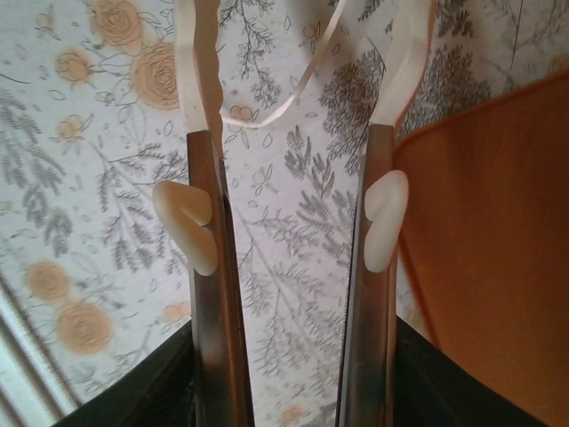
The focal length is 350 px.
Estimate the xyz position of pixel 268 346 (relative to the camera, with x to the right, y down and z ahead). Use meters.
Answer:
(-0.012, 0.093, 0.248)

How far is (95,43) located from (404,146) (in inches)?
7.84

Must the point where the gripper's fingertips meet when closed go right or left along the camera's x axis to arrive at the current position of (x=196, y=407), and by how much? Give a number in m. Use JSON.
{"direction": "left", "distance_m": 0.021}

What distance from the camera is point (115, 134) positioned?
21.8 cm

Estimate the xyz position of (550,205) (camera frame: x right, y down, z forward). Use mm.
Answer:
(176, -7, 228)

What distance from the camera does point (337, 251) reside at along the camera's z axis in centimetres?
23.5

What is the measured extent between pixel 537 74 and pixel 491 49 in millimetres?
34

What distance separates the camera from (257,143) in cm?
22.1

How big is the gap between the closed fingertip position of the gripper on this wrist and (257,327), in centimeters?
15.7

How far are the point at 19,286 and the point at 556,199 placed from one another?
368 millimetres

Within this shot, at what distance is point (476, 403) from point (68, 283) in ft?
0.841

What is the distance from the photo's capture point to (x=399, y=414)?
79mm

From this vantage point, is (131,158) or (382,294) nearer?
(382,294)

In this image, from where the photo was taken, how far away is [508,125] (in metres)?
0.217

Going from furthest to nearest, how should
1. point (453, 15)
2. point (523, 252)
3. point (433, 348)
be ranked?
point (523, 252) > point (453, 15) > point (433, 348)

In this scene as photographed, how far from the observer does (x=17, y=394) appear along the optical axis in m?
0.247

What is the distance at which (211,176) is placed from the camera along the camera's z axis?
0.279 feet

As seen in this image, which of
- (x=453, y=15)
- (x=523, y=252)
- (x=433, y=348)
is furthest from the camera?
(x=523, y=252)

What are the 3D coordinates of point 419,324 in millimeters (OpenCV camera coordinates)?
(95, 76, 244)

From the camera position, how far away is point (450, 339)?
246 millimetres

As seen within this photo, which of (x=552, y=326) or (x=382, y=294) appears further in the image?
(x=552, y=326)

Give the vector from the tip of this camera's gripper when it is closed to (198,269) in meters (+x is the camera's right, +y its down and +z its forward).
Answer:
(-0.021, -0.021, -0.019)

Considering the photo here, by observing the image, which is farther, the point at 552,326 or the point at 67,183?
the point at 552,326

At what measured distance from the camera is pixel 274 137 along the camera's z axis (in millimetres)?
220

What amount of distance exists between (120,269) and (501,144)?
0.867ft

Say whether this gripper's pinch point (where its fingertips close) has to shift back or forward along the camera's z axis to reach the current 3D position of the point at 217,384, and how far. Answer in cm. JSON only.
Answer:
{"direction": "back", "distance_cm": 2.4}

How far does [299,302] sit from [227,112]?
13.6 cm
